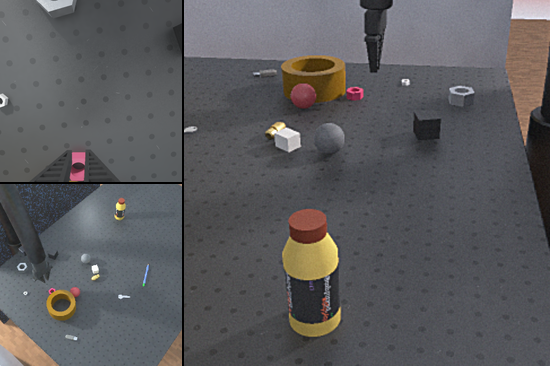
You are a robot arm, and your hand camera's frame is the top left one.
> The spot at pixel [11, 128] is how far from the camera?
18.4 cm
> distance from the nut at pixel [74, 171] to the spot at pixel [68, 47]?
13.7 cm
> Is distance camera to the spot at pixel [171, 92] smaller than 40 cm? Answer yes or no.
yes
